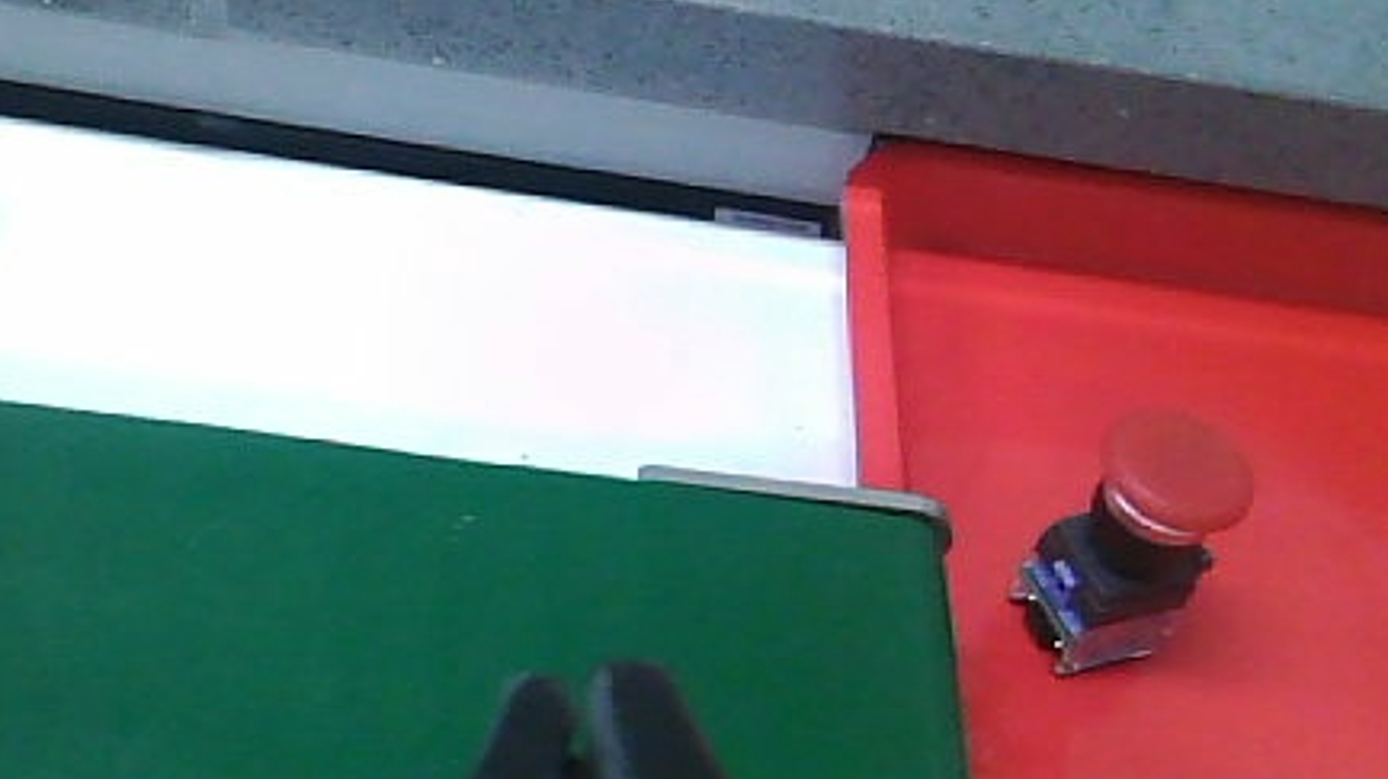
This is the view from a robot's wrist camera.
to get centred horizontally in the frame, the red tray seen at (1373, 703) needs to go left.
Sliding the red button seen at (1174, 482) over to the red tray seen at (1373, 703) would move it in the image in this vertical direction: down.
